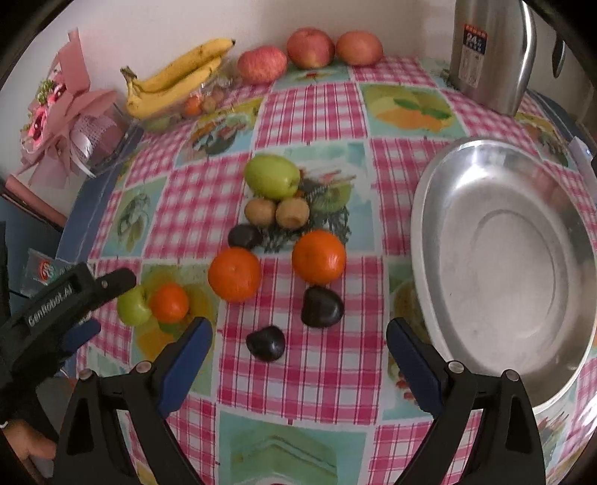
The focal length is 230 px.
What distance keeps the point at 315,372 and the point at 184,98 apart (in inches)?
15.07

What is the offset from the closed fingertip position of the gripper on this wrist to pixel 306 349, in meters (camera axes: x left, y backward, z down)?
(-0.005, -0.023, 0.029)

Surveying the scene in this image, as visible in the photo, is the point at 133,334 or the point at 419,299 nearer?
the point at 419,299

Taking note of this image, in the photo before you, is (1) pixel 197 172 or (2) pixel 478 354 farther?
(1) pixel 197 172

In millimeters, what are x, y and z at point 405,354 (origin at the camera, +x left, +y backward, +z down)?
(-47, -85, 42)

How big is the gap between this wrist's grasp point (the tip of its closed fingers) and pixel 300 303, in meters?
0.035

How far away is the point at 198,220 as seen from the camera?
0.216 meters

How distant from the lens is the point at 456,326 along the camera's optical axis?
0.420ft

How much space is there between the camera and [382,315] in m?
0.148

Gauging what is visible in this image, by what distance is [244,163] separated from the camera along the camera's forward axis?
227mm

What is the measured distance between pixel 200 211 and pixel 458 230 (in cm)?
24.1

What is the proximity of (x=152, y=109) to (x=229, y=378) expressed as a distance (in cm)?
38.7

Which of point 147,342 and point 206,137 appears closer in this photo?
point 147,342

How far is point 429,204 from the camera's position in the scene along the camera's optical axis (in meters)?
0.139

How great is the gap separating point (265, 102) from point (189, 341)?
300 mm

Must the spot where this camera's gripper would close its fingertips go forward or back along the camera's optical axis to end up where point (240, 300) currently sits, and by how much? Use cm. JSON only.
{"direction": "forward", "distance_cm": 3.0}

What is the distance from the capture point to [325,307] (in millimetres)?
140

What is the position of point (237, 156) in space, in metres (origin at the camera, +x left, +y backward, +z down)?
(0.067, -0.233, -0.112)

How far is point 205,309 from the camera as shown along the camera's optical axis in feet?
0.594

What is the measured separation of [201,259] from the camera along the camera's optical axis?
19.9cm

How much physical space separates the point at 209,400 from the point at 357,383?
119 mm

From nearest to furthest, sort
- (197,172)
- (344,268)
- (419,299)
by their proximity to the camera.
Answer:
(419,299)
(344,268)
(197,172)

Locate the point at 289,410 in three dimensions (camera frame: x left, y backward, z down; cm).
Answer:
(0.6, -13.8, 11.1)

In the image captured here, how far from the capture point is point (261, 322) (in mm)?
166

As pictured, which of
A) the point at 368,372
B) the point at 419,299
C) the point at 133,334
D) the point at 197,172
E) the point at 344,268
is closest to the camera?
the point at 419,299

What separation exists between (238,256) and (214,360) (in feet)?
0.289

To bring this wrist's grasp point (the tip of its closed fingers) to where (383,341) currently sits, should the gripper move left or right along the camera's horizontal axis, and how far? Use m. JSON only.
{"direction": "right", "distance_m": 0.058}
